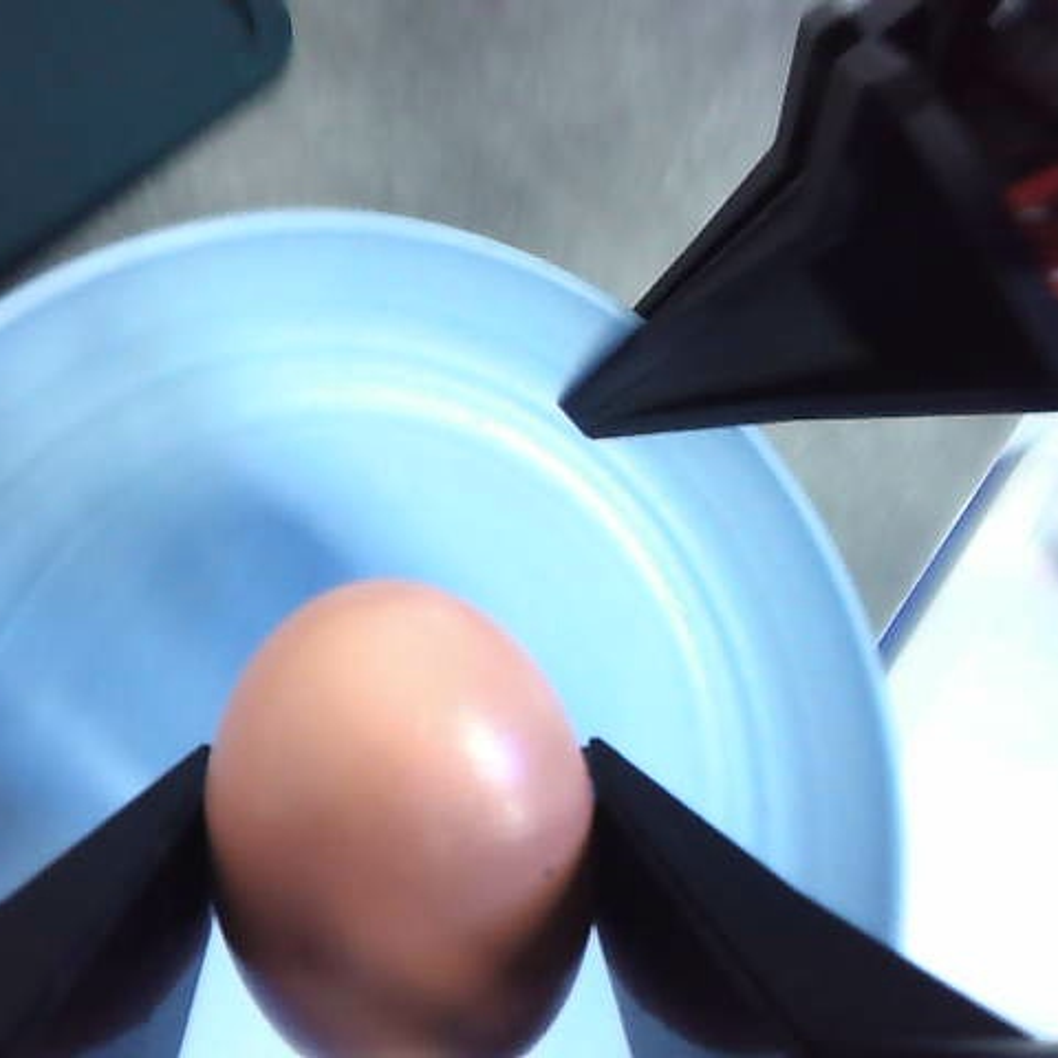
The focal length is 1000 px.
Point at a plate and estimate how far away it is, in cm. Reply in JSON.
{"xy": [234, 417], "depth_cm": 20.0}
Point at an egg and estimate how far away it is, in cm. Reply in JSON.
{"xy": [400, 794], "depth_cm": 9.2}
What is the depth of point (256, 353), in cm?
19.7
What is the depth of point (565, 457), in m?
0.220
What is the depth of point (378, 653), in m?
0.103
